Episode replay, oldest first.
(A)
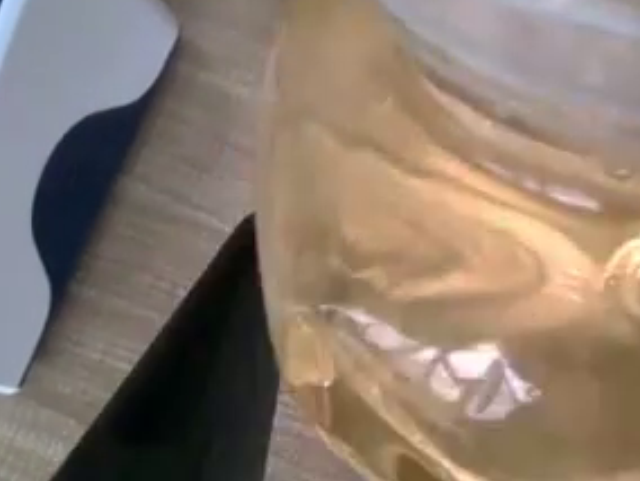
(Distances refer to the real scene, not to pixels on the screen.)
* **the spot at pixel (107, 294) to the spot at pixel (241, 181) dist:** 46 mm
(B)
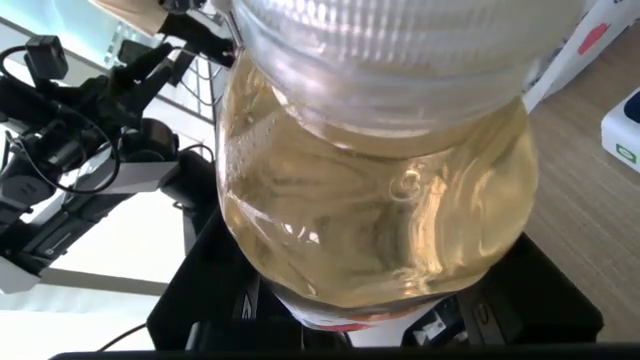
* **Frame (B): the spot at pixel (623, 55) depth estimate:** 322 mm
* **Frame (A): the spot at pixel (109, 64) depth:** 185 mm
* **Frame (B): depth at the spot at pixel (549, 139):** 342 mm
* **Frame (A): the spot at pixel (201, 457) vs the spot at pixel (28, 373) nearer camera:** the spot at pixel (201, 457)
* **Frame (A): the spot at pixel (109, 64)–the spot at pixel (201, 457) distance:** 128 mm
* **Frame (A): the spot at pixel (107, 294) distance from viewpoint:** 208 mm
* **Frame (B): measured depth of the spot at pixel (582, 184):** 307 mm
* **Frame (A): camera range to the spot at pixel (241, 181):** 209 mm
